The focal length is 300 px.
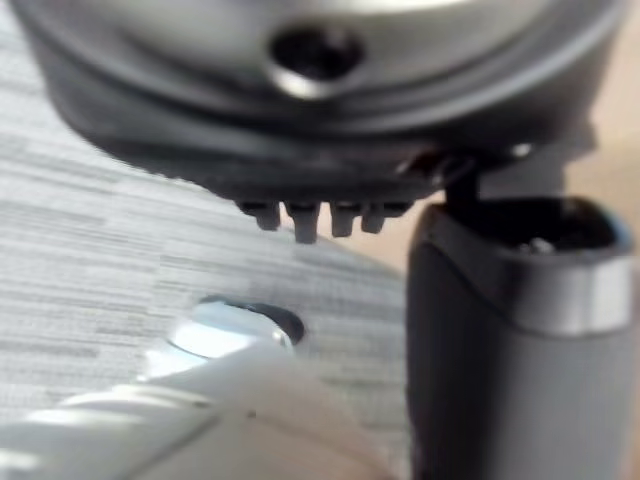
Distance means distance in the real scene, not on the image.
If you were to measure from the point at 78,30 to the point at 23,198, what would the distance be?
61.5 cm

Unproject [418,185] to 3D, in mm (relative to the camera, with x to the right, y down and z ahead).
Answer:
(17, -15, 60)

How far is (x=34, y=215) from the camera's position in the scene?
456 millimetres

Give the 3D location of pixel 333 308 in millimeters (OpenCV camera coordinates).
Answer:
(0, 101, 608)

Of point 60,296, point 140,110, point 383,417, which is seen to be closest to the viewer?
point 140,110

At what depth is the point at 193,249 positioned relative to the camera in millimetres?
532

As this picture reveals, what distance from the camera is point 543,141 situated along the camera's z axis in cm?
4.8

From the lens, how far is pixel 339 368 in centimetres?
58.9

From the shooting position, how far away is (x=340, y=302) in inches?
24.22

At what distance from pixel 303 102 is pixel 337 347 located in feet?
1.927

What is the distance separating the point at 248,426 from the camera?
13.9 centimetres

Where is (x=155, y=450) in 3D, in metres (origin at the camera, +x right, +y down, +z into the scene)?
(-0.061, 0.065, 0.102)

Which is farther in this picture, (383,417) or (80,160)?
(383,417)

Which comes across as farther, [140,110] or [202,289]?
[202,289]

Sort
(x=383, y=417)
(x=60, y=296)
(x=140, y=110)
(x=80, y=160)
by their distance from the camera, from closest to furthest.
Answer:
(x=140, y=110), (x=60, y=296), (x=80, y=160), (x=383, y=417)

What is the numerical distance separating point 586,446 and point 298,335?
548 millimetres

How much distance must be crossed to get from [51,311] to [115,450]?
493mm

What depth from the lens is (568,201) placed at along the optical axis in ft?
0.160

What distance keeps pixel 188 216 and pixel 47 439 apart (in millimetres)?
490

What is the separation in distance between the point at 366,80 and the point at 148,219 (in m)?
0.575

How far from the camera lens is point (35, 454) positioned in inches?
3.67

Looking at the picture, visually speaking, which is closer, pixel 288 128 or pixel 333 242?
pixel 288 128

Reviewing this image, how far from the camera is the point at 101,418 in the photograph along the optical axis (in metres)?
0.113
